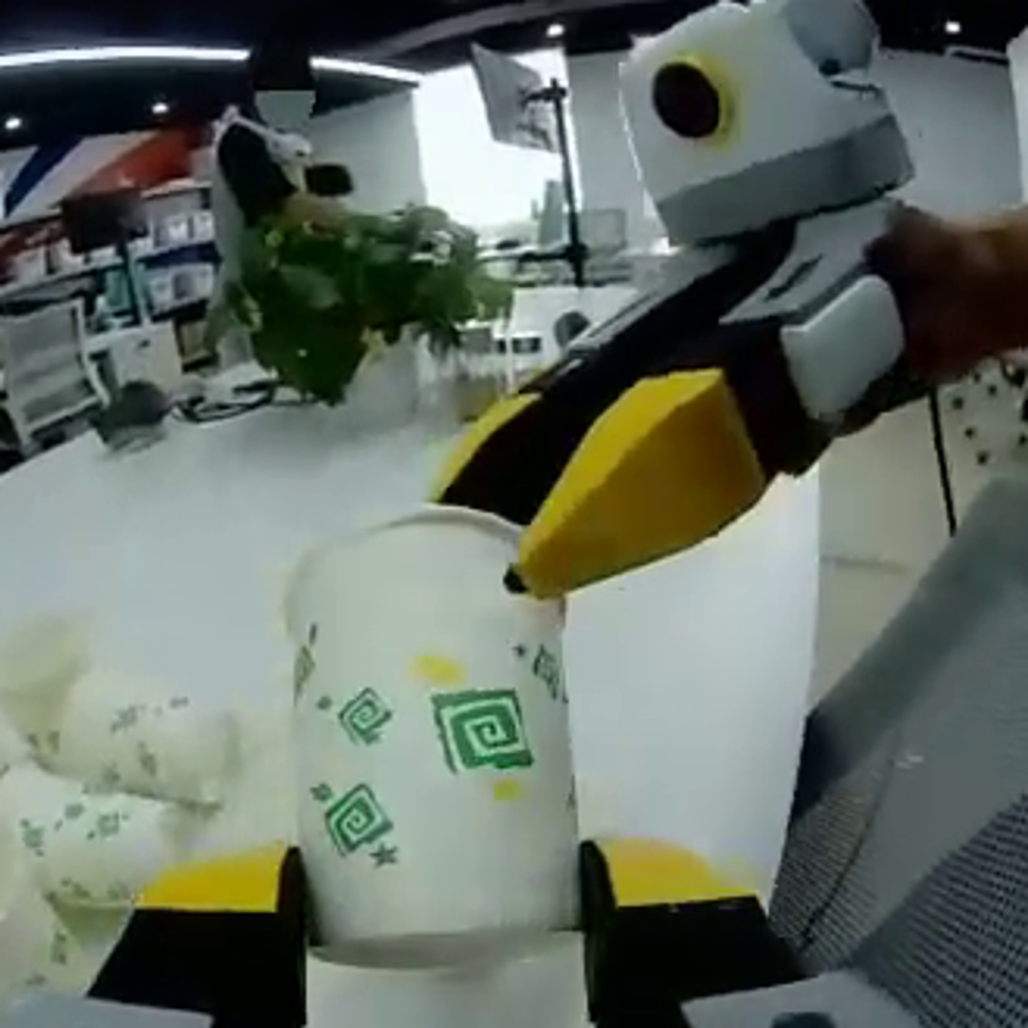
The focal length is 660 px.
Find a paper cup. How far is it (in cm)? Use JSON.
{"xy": [435, 804], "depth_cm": 9.8}
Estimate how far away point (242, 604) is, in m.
0.515
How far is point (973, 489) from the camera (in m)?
2.028
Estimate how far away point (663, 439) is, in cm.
11.4
